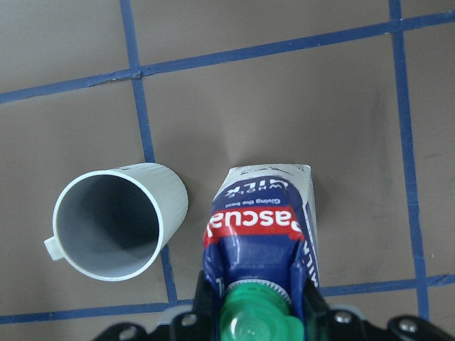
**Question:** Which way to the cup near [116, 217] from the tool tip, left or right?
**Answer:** left

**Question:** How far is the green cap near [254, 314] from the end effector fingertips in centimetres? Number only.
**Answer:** 3.3

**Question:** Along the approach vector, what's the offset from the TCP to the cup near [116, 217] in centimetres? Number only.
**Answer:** 16.1

